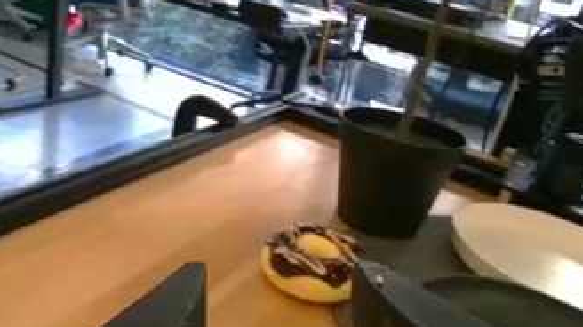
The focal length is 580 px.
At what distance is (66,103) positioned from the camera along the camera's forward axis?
3.198 metres

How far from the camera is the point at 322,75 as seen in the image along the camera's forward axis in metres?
2.471

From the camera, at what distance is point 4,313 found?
0.334m

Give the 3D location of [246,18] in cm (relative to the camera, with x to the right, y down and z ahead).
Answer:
(-17.1, -52.4, 210.9)

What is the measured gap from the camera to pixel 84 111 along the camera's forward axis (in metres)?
3.146

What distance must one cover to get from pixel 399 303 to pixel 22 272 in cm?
35.6

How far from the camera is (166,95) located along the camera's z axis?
3.710m

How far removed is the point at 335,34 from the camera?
2.380 meters

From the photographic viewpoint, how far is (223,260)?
457 millimetres

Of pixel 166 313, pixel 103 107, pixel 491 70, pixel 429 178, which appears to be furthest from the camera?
pixel 103 107

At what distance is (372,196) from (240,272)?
158 millimetres

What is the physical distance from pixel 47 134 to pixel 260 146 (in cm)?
233.6

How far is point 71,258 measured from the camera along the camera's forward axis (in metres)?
0.406

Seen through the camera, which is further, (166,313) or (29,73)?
(29,73)

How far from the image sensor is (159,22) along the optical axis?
3943 millimetres

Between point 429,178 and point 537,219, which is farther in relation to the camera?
point 537,219

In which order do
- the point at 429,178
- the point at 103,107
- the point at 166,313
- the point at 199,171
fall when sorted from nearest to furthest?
the point at 166,313 < the point at 429,178 < the point at 199,171 < the point at 103,107

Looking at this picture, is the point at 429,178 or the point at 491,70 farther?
the point at 491,70

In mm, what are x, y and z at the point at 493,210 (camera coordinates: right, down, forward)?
(213, 51, 638)

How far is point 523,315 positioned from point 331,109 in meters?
0.475

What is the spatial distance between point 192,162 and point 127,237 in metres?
0.183

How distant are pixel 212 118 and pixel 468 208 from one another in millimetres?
316

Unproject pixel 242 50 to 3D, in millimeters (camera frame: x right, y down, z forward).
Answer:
(-334, -740, 3815)
